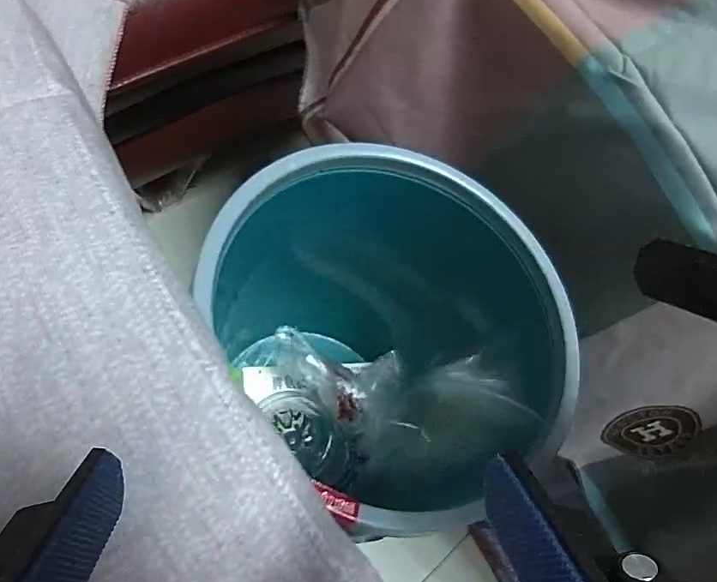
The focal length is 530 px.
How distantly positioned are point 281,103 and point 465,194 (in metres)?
0.424

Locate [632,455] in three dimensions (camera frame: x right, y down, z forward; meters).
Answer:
(0.229, 0.130, 0.378)

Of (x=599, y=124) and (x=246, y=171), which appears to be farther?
(x=246, y=171)

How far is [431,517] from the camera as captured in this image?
0.236m

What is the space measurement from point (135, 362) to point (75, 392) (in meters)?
0.023

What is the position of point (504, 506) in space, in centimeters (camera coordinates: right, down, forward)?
(3.2, 4.5, 10.3)

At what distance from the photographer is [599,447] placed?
1.252 ft

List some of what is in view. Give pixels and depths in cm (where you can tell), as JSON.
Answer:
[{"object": "light blue bin", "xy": [564, 330], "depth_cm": 31.6}, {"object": "crumpled clear plastic bag", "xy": [321, 393]}]

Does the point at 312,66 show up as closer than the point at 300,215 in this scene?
No

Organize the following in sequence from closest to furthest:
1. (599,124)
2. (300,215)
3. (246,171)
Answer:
(599,124) → (300,215) → (246,171)

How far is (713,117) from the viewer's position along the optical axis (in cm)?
25.7

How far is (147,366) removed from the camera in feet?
0.544

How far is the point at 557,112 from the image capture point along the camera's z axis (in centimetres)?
31.9

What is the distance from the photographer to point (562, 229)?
1.164 ft

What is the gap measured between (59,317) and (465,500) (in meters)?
0.212

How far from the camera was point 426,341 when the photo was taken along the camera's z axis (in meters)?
0.449

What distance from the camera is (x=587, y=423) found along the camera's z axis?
361 millimetres

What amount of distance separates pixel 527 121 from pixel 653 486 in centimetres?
31.4
